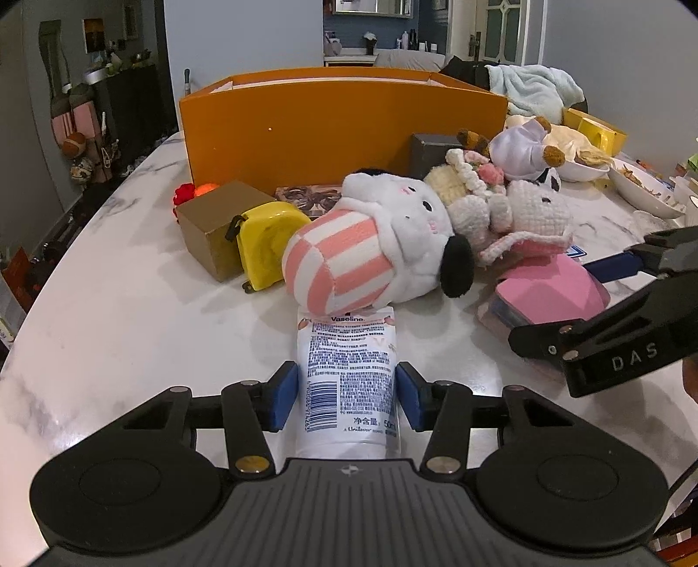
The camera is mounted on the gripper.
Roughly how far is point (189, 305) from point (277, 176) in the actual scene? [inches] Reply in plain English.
Roughly 5.3 inches.
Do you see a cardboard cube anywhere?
Yes.
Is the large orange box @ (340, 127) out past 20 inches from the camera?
No.
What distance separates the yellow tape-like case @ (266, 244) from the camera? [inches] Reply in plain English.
Roughly 7.2 inches.
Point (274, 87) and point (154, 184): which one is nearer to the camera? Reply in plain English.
It looks like point (274, 87) is nearer.
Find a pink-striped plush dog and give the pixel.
(375, 249)
